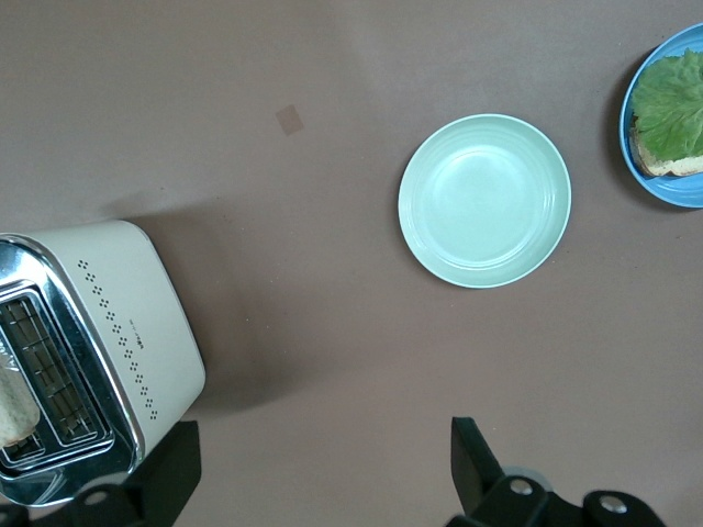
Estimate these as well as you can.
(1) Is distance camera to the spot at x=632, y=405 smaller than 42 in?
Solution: yes
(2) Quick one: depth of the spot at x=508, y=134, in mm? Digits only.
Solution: 486
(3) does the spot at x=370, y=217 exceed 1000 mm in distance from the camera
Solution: no
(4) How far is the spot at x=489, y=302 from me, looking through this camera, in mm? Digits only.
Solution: 536
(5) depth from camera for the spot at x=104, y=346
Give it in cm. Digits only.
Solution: 37.6
